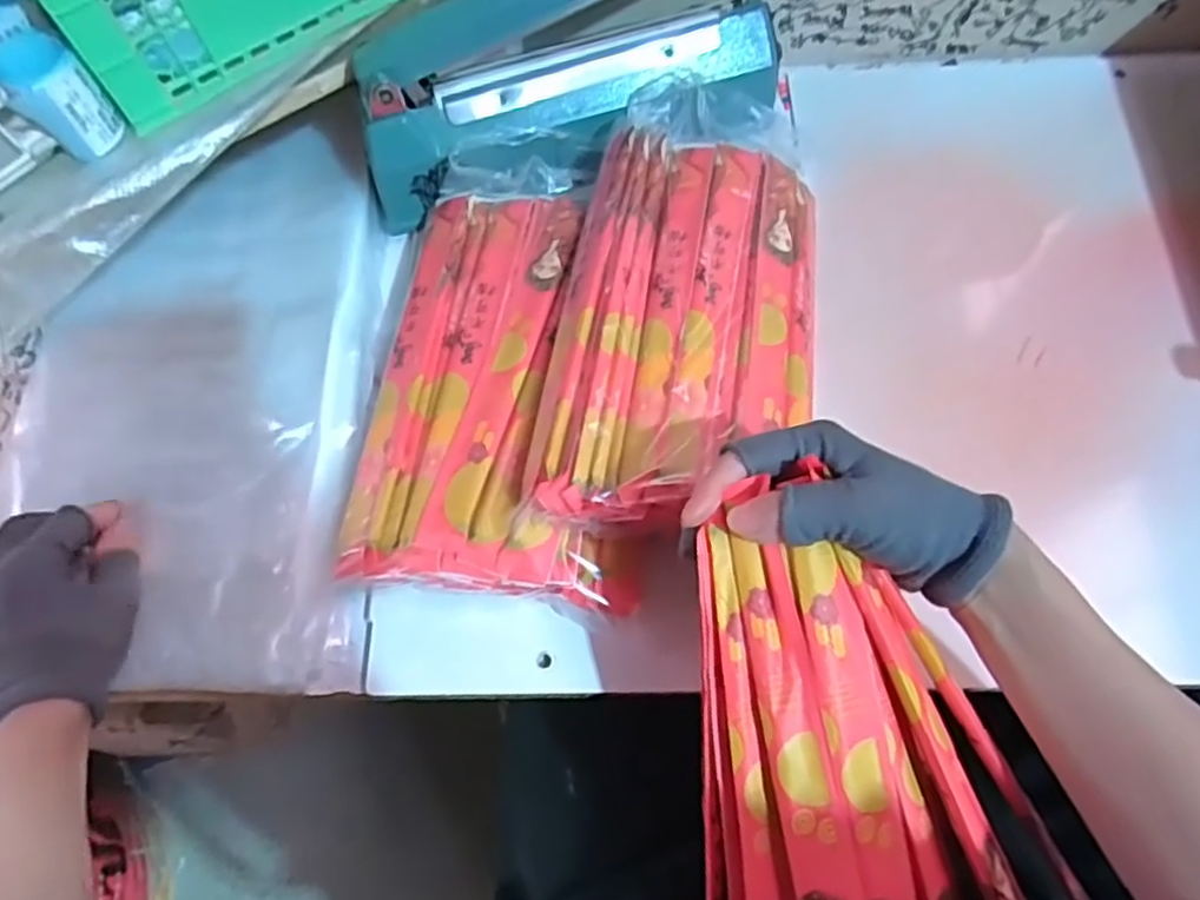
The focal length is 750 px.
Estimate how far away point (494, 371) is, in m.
0.461
